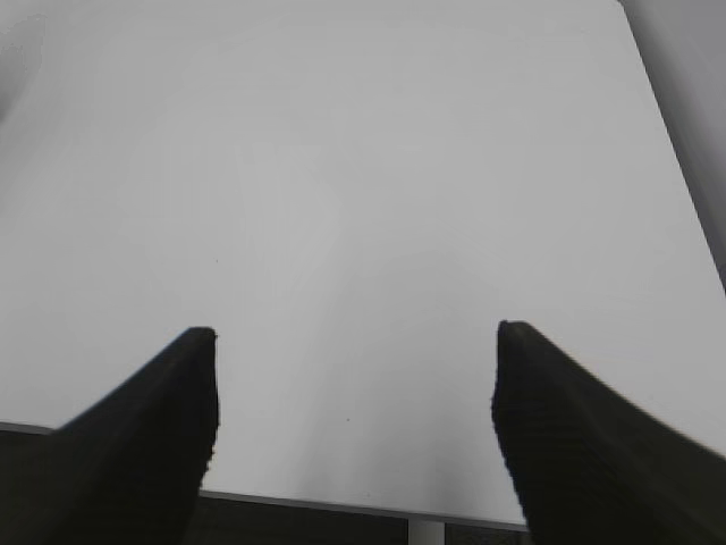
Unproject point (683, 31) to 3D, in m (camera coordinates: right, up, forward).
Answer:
(0.320, 0.222, 0.565)

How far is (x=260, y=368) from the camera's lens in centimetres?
35.2

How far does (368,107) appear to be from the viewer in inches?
19.99

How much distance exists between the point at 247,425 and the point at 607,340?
24.5cm

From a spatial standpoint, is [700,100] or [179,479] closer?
[179,479]

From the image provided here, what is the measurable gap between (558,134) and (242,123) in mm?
282

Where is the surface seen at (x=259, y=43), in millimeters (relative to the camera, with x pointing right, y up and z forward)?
(-104, 204, 550)

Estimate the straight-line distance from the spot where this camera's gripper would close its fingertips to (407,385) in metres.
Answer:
0.242

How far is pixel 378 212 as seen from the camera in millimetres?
435

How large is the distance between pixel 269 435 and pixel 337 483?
4.8 cm

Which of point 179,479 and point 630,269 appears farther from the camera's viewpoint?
point 630,269

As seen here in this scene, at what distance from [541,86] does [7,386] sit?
0.500 meters

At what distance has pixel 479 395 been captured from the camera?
35.3 centimetres

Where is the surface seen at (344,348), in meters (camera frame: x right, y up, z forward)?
(-0.014, -0.063, 0.365)

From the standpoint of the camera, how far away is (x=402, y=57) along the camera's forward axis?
1.824ft

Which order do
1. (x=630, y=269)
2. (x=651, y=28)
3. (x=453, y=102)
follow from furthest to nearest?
(x=651, y=28)
(x=453, y=102)
(x=630, y=269)

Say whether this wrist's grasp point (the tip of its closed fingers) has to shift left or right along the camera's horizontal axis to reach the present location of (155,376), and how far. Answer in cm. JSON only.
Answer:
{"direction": "left", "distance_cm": 3.4}

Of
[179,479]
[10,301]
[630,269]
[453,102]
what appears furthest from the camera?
[453,102]

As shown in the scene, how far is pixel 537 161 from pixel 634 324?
16.2 cm

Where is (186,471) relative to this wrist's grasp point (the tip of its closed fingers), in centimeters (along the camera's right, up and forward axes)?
(-3.1, -1.4, -2.1)

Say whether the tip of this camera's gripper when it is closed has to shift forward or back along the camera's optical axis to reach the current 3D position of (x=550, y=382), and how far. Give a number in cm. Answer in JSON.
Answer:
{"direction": "back", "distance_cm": 2.9}

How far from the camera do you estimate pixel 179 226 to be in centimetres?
41.2

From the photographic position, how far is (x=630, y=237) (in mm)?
440

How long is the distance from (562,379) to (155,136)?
0.441 m

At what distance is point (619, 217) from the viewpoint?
452 mm

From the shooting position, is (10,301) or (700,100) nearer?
(10,301)

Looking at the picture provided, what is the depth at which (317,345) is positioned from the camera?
14.36 inches
